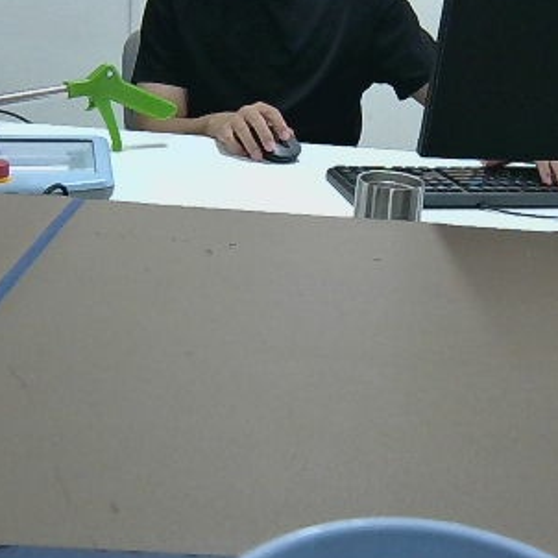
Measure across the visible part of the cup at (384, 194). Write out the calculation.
Real size ≈ 5.5 cm
Edges: (355, 193), (422, 196)
Apparent size = √((422 − 355)² + (196 − 193)²) = 67 px
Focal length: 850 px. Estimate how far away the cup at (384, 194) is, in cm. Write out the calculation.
Distance from the camera = focal length × real size ÷ apparent size = 850 × 5.5 ÷ 67 = 69.8 cm
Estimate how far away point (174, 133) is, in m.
1.344
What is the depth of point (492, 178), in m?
1.138
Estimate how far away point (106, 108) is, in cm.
119.1
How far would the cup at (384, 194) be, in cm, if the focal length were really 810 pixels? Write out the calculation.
Distance from the camera = focal length × real size ÷ apparent size = 810 × 5.5 ÷ 67 = 66.5 cm
